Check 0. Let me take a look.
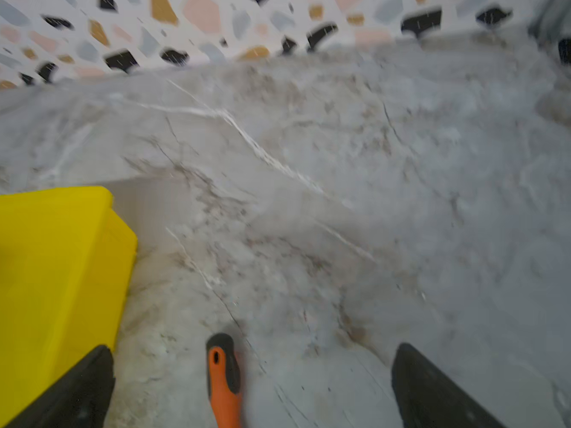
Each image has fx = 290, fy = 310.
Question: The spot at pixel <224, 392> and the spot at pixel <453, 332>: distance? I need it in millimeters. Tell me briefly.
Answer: 179 mm

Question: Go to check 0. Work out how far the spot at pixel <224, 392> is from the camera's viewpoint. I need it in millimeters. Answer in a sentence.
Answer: The spot at pixel <224, 392> sits about 207 mm away.

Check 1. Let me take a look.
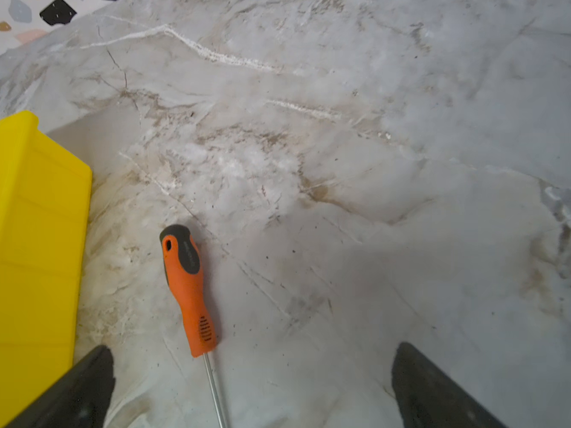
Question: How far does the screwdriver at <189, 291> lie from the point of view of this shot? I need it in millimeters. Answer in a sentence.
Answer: The camera is 186 mm from the screwdriver at <189, 291>.

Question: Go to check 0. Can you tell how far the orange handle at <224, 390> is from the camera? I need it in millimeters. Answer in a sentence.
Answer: Its depth is about 207 mm.

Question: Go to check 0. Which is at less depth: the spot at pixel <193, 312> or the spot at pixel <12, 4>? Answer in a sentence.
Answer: That would be the spot at pixel <193, 312>.

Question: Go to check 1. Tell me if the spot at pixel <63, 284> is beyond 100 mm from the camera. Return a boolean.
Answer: true

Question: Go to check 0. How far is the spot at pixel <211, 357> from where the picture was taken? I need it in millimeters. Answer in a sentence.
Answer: It's about 216 mm away.

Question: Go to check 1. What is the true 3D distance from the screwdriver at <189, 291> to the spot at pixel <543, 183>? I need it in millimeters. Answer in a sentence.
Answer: I get 223 mm.

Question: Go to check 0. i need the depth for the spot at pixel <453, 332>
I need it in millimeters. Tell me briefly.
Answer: Approximately 243 mm.

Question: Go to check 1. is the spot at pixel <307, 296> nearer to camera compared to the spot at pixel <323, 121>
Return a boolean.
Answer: true

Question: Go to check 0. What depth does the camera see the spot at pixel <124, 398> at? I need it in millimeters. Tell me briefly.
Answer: Around 227 mm.

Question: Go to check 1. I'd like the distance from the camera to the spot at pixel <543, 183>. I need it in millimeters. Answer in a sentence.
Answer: It's about 186 mm away.

